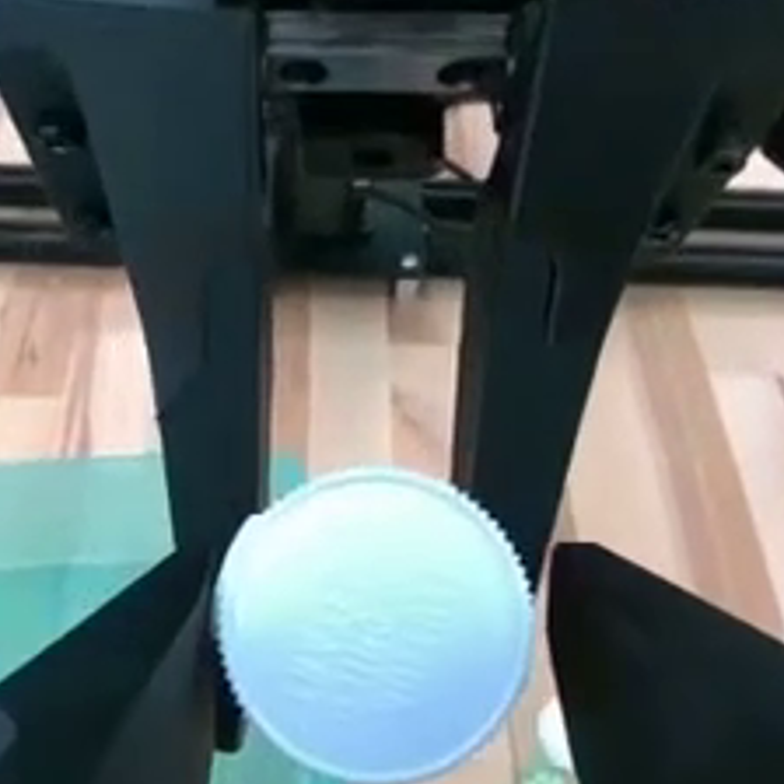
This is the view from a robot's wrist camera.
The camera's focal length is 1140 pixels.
[request] I want to know how far the white cap located at column 376, row 600 is from the camera. I need it in centimetres.
[reply] 10 centimeters
[request] For a 1 centimeter opening, is the white cap located at column 376, row 600 narrow enough? True or false?
[reply] False
